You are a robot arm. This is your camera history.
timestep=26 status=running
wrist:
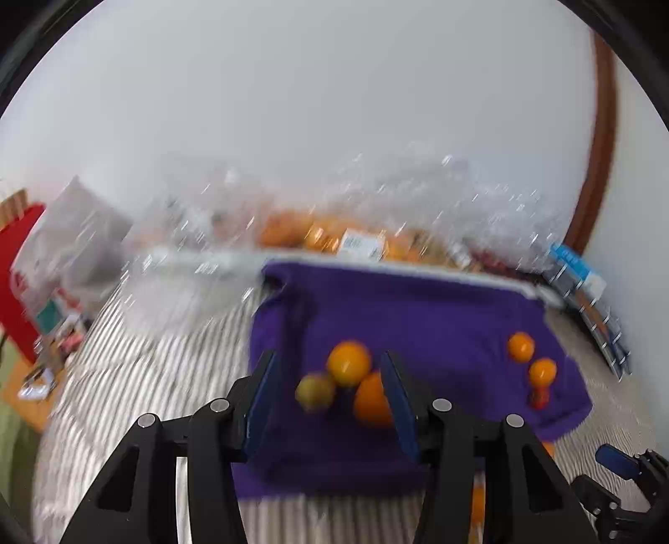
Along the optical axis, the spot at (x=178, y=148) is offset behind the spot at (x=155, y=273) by 5.4 inches.
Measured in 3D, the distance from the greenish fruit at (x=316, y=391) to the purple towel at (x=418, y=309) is 6.5 inches.
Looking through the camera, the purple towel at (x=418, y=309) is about 11.1 inches away.
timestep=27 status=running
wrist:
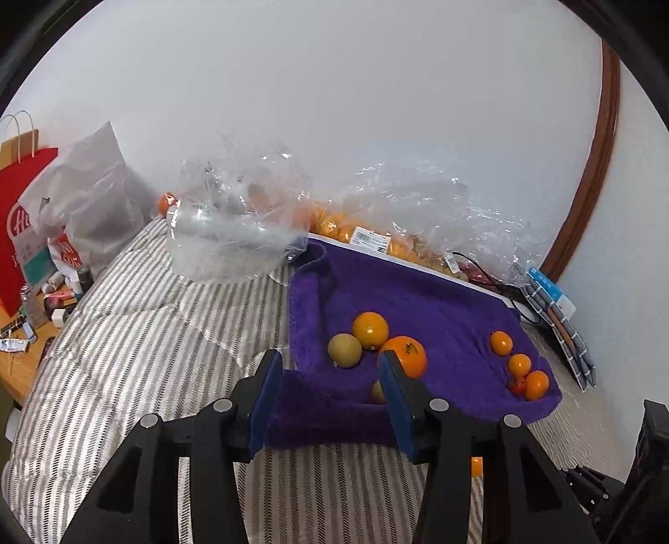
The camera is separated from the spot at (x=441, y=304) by 13.4 inches.
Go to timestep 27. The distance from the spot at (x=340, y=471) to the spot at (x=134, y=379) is 6.1 inches.
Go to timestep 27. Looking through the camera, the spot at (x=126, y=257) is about 8.6 inches away.
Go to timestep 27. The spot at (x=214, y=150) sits 14.1 inches from the camera.
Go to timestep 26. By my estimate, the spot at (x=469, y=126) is 13.2 inches from the camera.
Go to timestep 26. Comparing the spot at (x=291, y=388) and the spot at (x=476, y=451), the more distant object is the spot at (x=291, y=388).
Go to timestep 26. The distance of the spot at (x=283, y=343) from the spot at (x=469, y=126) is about 18.0 inches.
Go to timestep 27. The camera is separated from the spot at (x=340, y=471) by 5.4 inches.
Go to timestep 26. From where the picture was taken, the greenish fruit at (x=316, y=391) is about 6.6 inches away.
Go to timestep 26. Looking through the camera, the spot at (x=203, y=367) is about 7.7 inches away.
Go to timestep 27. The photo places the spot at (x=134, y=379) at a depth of 5.3 inches.
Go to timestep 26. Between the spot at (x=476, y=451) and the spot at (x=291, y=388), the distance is 5.6 inches.
